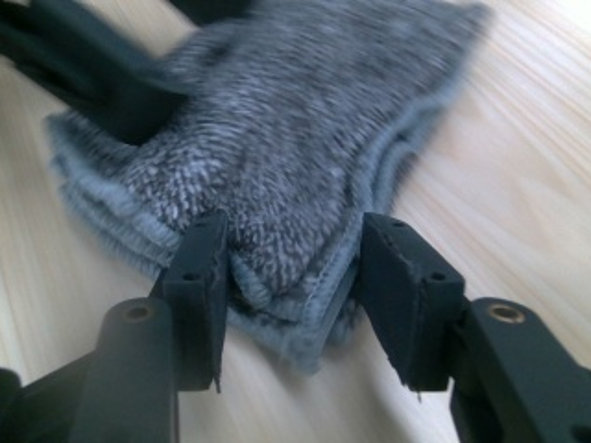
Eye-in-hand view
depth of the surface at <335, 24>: 0.133 meters
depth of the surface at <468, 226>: 0.133 meters
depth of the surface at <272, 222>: 0.110 meters
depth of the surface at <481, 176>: 0.143 meters
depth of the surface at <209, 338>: 0.070 meters
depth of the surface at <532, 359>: 0.059 meters
